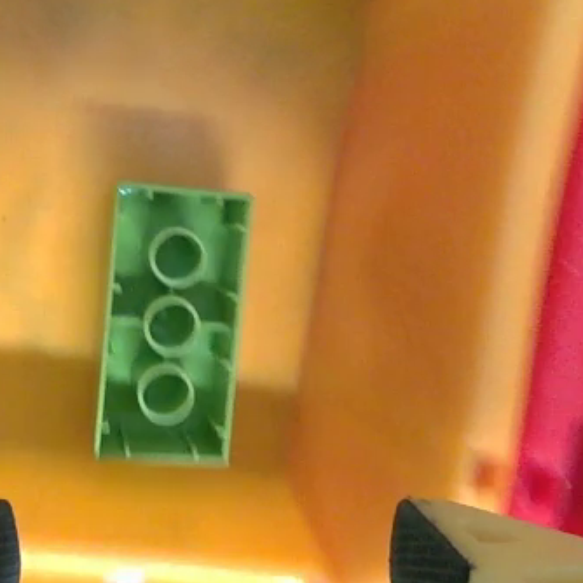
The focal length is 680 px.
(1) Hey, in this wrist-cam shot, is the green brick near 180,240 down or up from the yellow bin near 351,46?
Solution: Down.
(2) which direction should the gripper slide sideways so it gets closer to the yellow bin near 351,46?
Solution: Right.
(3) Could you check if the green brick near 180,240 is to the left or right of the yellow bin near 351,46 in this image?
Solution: Left.
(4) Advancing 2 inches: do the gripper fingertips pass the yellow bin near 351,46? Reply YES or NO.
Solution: NO.
